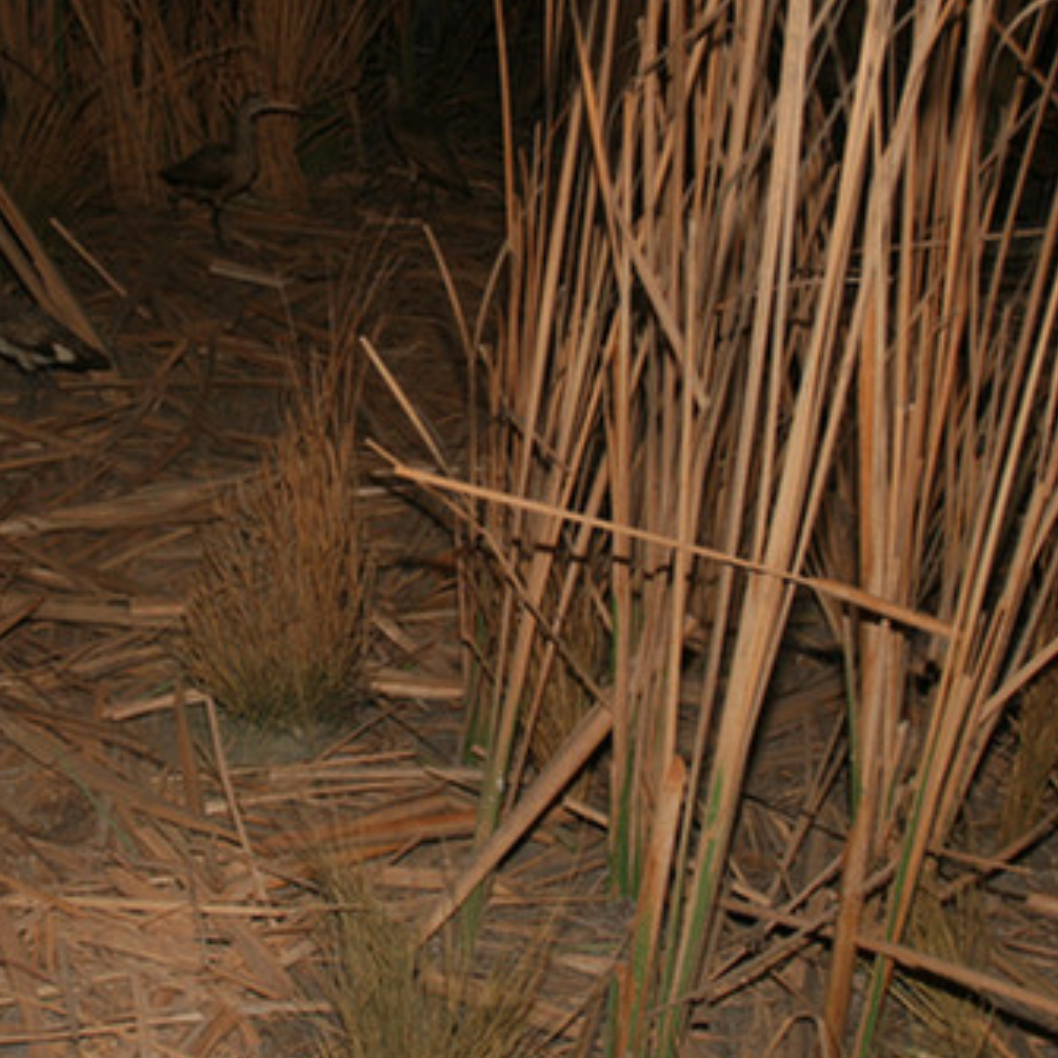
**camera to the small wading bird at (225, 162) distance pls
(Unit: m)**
~3.22 m

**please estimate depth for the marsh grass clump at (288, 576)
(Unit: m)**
~2.20 m

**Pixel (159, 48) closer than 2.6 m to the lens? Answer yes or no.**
no

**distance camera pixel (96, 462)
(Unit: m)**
~2.75 m

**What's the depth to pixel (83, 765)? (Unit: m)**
~2.23 m

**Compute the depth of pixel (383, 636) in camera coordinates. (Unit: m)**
~2.40 m

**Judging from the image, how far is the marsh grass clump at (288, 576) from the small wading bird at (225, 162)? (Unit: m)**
~1.15 m

